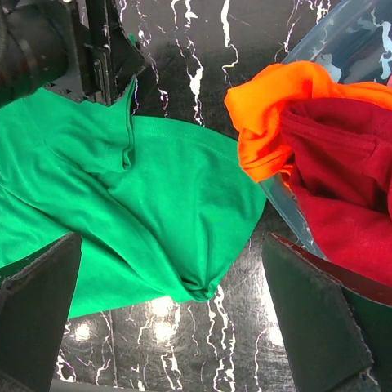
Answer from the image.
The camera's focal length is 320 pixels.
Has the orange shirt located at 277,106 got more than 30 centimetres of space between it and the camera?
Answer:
No
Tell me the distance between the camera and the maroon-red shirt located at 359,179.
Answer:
Around 22.1 centimetres
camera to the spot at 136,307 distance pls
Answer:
Around 37.7 centimetres
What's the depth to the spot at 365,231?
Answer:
Around 21.3 centimetres
